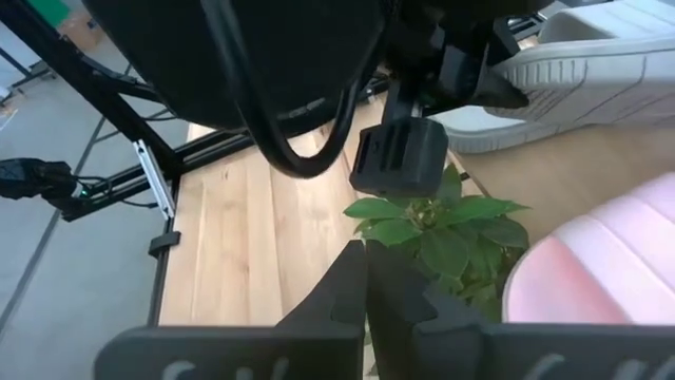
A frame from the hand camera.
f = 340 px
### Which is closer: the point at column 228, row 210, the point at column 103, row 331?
point at column 228, row 210

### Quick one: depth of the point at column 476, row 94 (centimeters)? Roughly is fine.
17

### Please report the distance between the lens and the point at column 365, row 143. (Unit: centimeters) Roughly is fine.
18

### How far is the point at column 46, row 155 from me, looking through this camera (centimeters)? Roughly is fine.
306

